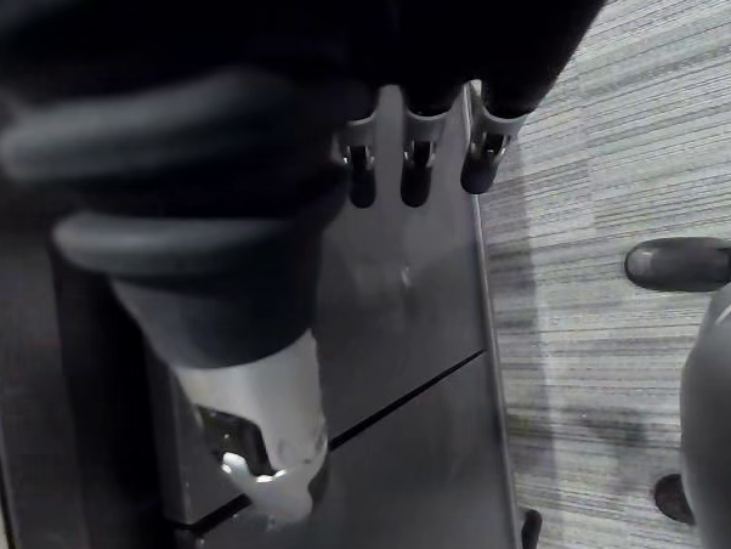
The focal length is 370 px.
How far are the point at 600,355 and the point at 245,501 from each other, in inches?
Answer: 23
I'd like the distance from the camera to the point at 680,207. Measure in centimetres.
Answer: 52
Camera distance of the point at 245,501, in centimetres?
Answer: 13
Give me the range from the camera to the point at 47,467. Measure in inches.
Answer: 4
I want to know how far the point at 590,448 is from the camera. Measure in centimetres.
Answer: 56
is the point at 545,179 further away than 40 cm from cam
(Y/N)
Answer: Y
